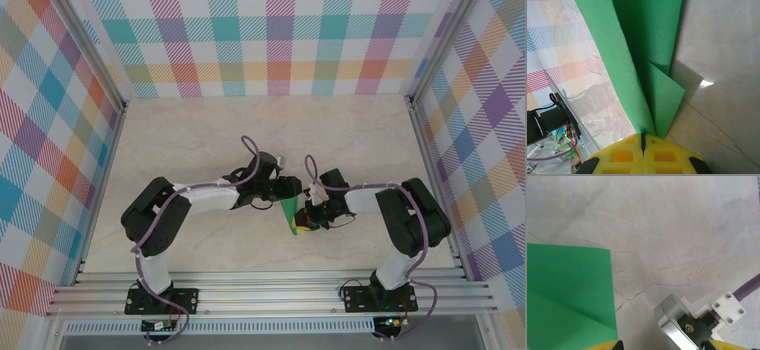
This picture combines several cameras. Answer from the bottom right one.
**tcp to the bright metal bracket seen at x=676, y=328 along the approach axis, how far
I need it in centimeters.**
3.0 cm.

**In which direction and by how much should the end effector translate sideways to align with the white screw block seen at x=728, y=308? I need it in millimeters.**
Maybe 42 mm right.

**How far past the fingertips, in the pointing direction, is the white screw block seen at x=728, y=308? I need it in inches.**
Around 1.0 in to go.

